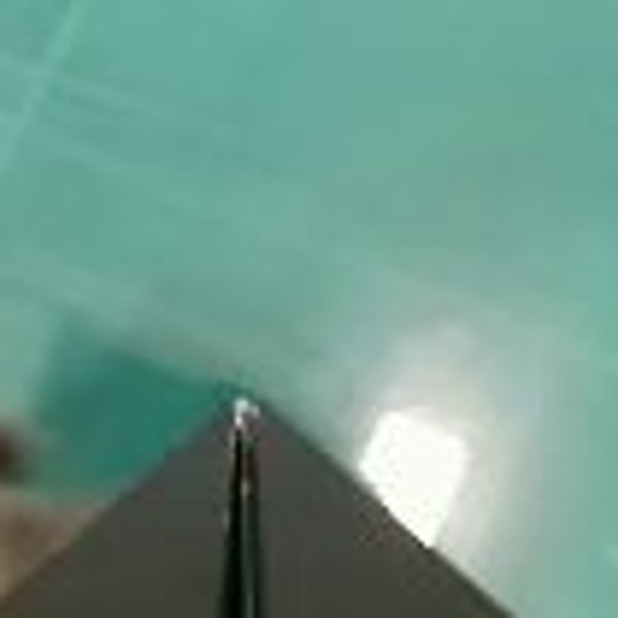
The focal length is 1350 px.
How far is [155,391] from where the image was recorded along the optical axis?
0.58 m

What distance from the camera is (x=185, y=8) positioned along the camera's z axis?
619 millimetres

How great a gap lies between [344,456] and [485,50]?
17.8 cm

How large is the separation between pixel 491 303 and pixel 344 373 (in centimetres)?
6.5

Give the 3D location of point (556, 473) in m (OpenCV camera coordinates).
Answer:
(0.091, 0.061, 0.518)

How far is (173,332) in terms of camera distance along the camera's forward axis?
22.93 inches

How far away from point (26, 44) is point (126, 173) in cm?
9.3

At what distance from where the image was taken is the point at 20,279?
608 millimetres

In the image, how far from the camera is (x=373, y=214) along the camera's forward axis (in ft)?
1.85

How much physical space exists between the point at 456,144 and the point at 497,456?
12.8 centimetres

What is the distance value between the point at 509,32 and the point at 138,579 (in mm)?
480

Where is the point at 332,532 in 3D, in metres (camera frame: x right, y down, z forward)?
(0.002, 0.022, 0.132)

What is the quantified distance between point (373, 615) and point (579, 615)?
406 millimetres

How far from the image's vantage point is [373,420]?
54.3 cm

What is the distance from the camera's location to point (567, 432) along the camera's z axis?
52.1 centimetres

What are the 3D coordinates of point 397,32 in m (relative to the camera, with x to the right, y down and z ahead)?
(0.038, -0.119, 0.581)

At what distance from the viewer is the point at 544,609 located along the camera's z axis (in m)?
0.51

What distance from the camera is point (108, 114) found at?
2.031 feet
